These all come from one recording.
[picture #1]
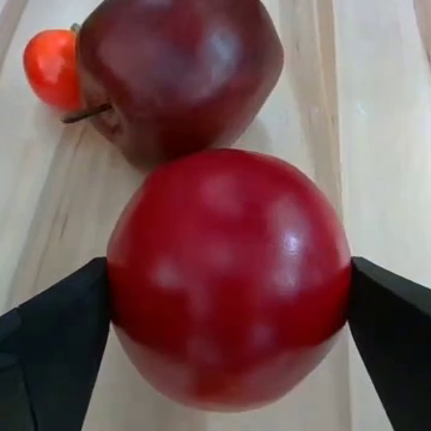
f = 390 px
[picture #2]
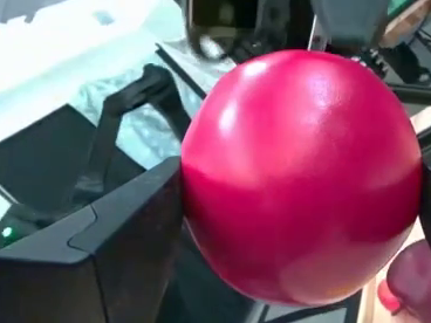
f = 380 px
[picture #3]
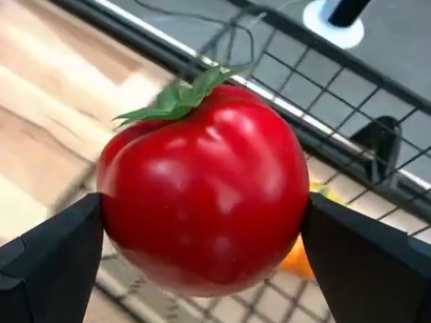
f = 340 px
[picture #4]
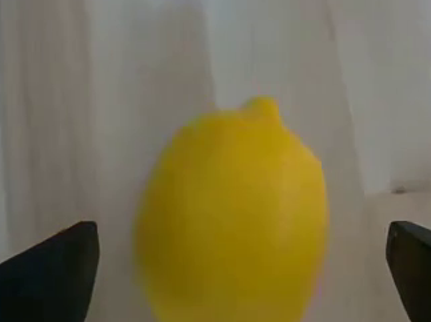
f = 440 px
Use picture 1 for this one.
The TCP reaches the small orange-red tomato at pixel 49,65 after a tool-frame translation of 7 cm left, 6 cm up and 7 cm forward.
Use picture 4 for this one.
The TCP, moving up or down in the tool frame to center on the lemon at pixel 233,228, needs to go 1 cm up.
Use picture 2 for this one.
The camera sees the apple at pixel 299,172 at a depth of 9 cm.
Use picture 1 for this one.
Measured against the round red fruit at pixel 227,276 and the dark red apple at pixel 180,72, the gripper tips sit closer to the round red fruit.
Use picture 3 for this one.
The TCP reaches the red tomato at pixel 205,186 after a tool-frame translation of 0 cm left, 2 cm up and 2 cm back.
